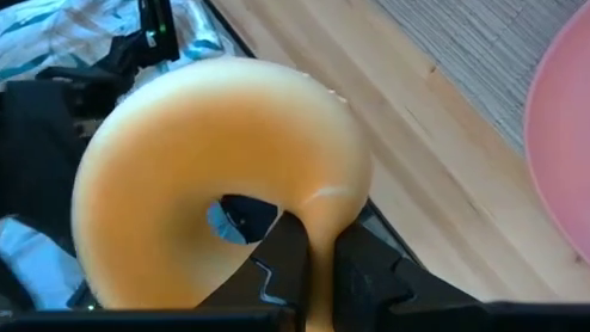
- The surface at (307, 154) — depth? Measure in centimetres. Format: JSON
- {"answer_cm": 8.6}
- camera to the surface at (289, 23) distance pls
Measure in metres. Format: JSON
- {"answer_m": 0.382}
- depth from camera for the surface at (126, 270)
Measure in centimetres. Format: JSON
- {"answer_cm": 9.5}
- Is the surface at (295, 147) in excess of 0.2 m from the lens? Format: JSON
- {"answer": false}
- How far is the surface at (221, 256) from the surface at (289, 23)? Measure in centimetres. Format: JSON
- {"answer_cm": 32.2}
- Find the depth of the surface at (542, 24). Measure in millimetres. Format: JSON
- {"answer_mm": 193}
